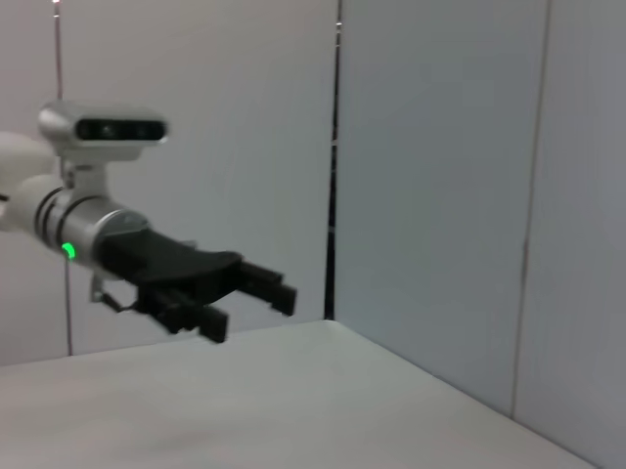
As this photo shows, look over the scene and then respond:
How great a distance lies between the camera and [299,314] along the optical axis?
99.2 centimetres

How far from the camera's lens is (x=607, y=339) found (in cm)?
55.4

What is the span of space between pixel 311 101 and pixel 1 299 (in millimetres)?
515

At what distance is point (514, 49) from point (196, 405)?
0.525 metres

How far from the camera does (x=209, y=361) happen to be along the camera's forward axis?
82.2 centimetres

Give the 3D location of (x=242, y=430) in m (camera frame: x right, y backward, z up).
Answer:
(-0.082, -0.631, -0.206)

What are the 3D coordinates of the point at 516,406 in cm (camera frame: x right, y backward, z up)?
(21.8, -66.2, -19.0)

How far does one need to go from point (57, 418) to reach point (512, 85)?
60.4 centimetres

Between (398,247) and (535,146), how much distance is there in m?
0.272

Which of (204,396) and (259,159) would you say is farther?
(259,159)

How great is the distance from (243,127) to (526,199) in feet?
1.421

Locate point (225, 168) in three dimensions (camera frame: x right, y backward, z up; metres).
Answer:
(-0.139, -0.877, 0.100)

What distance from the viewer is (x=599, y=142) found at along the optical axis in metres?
0.545

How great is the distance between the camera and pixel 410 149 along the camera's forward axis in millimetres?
794

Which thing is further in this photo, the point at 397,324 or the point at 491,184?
the point at 397,324

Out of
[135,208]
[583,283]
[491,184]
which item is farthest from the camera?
[135,208]

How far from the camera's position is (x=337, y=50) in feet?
3.054

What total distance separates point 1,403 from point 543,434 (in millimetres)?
599

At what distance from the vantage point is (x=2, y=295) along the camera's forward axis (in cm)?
77.4

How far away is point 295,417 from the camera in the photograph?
0.662 meters

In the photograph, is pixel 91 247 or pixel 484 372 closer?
pixel 91 247

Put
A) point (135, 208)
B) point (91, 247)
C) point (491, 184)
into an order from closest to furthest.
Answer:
point (91, 247) < point (491, 184) < point (135, 208)

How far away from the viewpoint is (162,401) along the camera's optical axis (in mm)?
695
